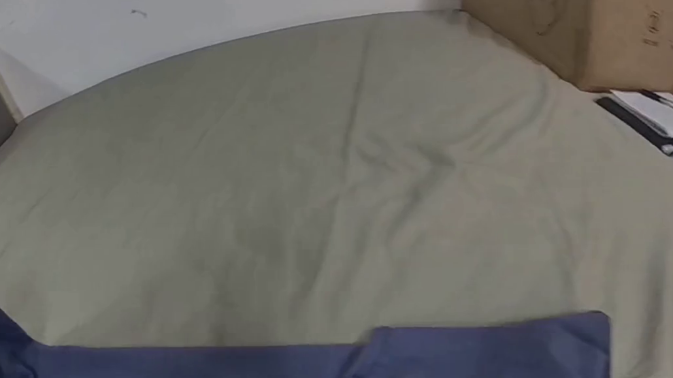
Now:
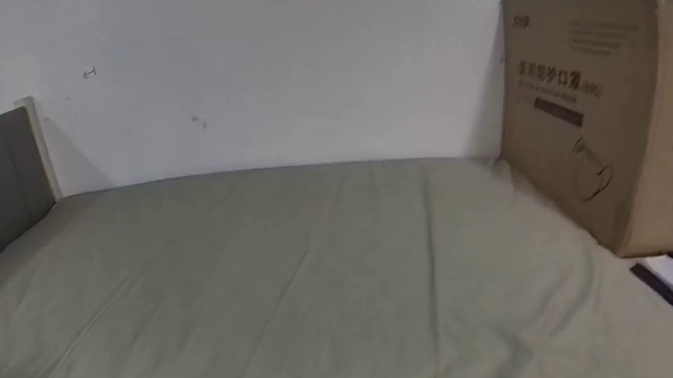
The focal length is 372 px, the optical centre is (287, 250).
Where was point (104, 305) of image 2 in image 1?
[45, 191]
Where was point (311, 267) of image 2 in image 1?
[232, 116]
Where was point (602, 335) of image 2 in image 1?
[552, 155]
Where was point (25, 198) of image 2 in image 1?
out of view
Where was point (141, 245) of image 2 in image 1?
[83, 134]
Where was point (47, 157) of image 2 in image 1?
[3, 84]
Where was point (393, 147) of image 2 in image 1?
[341, 7]
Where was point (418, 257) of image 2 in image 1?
[344, 93]
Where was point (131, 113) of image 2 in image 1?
[73, 21]
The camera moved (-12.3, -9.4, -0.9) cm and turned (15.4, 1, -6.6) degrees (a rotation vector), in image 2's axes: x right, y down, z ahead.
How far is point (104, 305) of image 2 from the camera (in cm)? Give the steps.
Same point in image 1: (45, 191)
Lens distortion: too large to triangulate
Depth ≈ 58.0 cm
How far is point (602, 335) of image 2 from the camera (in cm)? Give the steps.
Same point in image 1: (552, 155)
Lens distortion: too large to triangulate
Depth ≈ 38.1 cm
